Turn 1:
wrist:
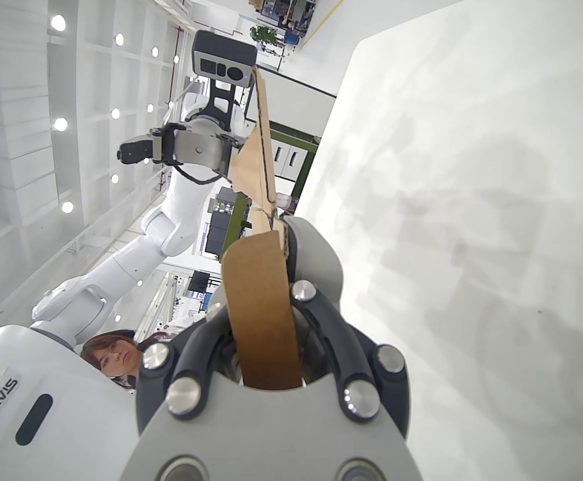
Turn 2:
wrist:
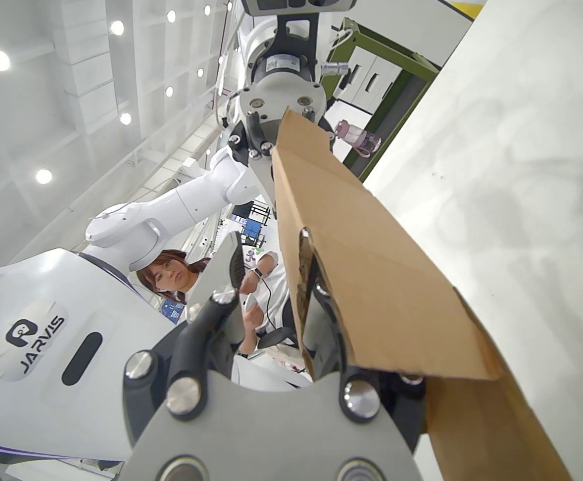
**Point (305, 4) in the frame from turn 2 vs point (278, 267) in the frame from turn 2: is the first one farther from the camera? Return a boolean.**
False

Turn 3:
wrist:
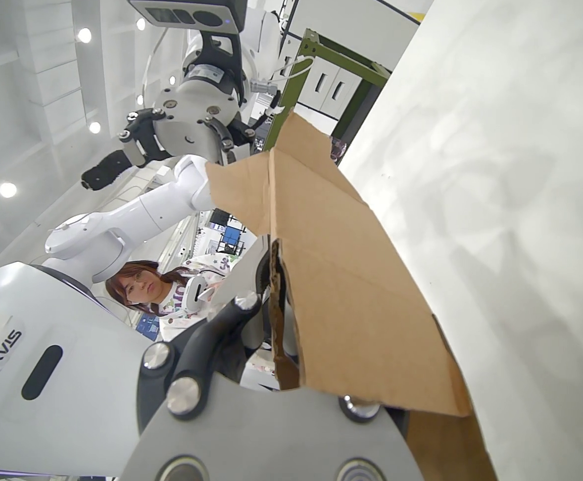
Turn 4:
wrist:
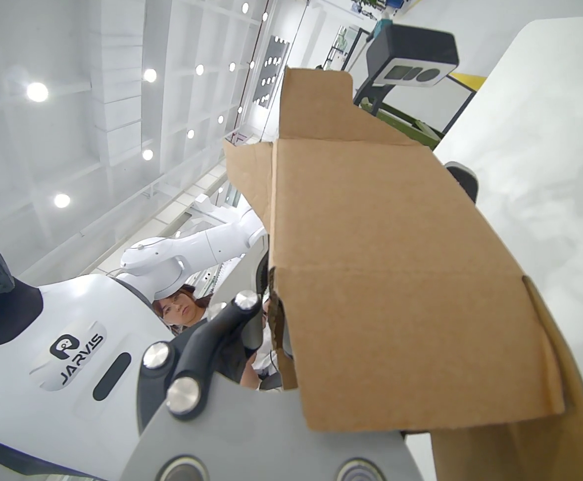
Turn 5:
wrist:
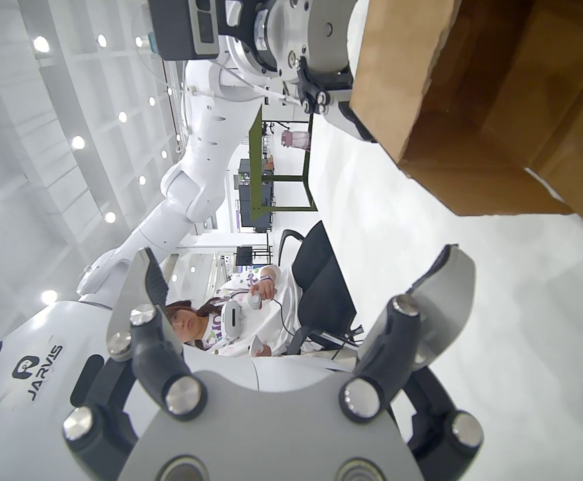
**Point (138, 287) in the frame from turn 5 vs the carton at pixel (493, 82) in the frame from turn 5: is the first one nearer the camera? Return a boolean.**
True

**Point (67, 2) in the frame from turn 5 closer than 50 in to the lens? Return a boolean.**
False

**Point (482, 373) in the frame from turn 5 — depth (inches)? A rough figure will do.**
Approx. 6 in.

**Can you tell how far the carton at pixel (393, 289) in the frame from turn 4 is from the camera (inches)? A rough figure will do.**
Approx. 3 in.

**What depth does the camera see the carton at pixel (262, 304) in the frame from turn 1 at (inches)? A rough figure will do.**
Approx. 3 in.

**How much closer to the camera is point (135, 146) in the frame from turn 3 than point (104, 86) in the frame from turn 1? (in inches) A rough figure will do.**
152 in.

